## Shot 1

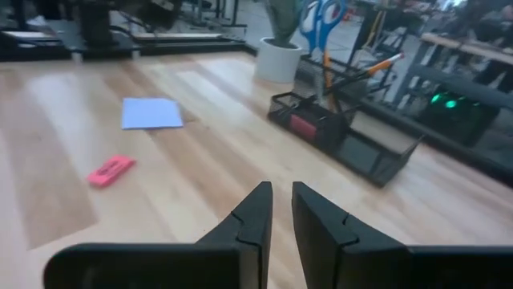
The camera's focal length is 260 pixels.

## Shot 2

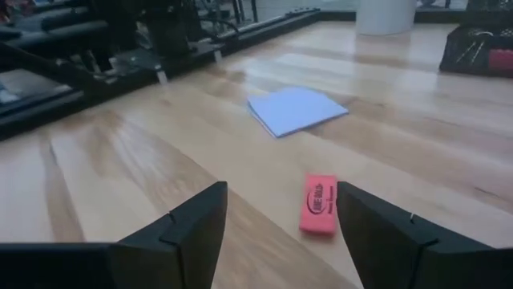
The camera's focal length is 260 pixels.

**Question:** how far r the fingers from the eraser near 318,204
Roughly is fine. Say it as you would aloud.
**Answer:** Fifty millimetres

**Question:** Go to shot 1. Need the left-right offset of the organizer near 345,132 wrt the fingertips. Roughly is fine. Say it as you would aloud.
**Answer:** Right by one hundred thirty millimetres

